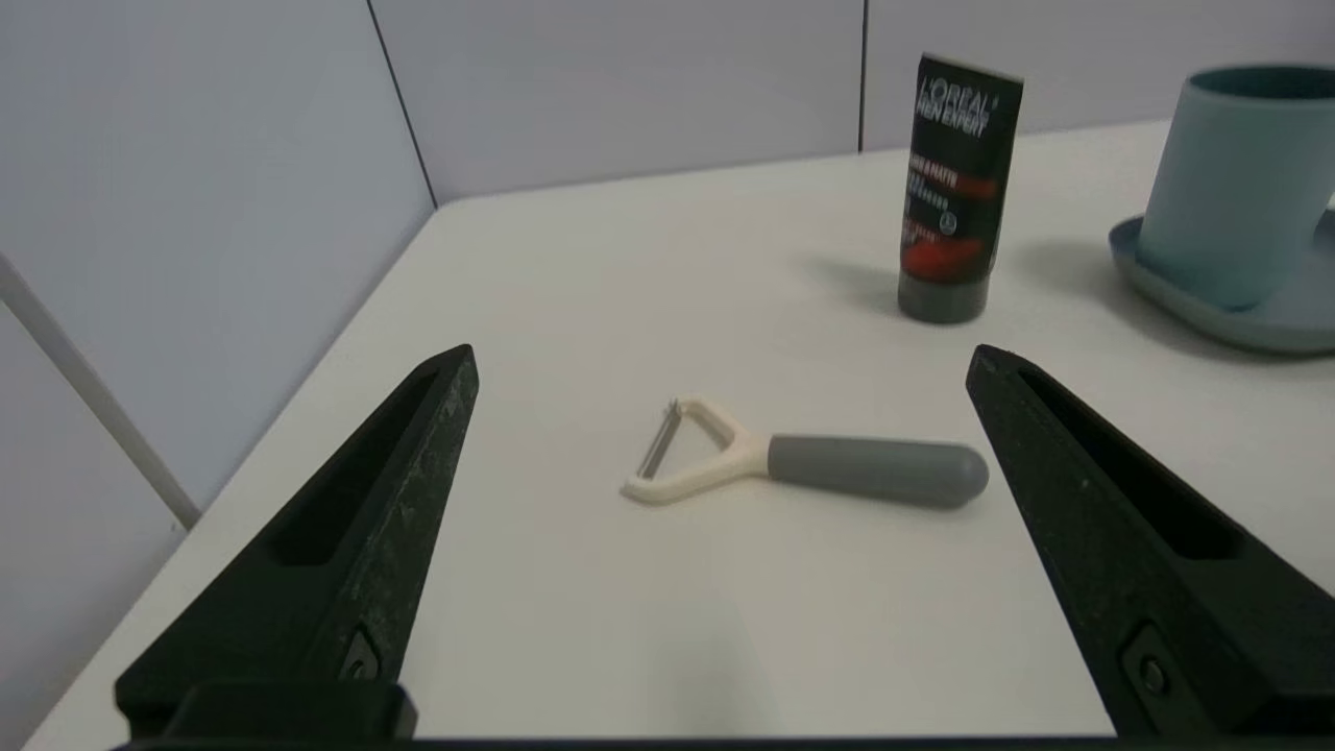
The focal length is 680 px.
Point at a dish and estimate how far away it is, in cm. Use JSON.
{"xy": [1293, 303], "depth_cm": 33.6}
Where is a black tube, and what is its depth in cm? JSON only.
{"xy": [959, 189], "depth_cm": 31.8}
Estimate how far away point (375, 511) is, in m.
0.082
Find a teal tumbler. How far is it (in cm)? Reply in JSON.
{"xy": [1235, 189], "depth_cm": 30.6}
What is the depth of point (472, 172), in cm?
63.1
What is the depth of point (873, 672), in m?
0.212
